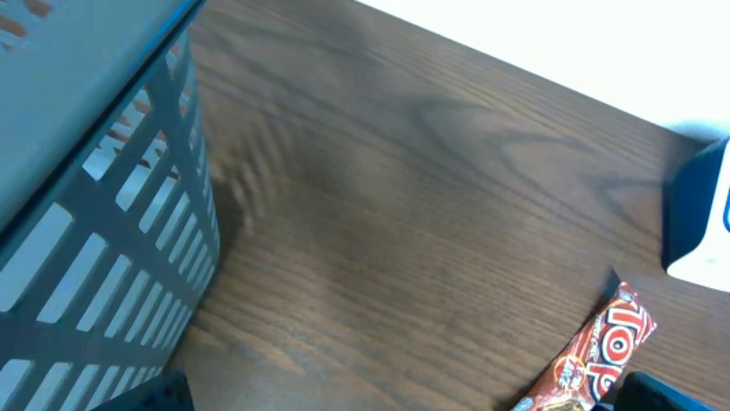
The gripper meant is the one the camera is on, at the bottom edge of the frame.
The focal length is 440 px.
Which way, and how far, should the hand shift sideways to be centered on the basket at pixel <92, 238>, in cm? left by 10.0 cm
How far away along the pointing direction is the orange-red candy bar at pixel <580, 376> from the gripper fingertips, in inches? 7.6 in
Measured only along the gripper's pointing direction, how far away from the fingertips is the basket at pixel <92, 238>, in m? 0.057 m
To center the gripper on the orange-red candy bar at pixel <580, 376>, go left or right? right
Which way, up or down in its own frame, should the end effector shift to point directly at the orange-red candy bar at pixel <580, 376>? down
